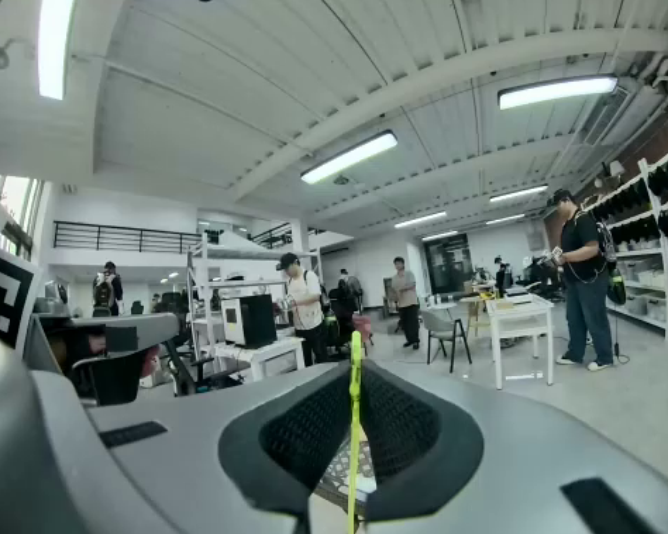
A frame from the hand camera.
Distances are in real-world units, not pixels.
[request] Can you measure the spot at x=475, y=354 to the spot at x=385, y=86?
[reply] approximately 323 cm
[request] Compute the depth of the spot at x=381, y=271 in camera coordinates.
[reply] approximately 533 cm
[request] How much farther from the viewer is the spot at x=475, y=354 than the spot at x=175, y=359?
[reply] approximately 93 cm
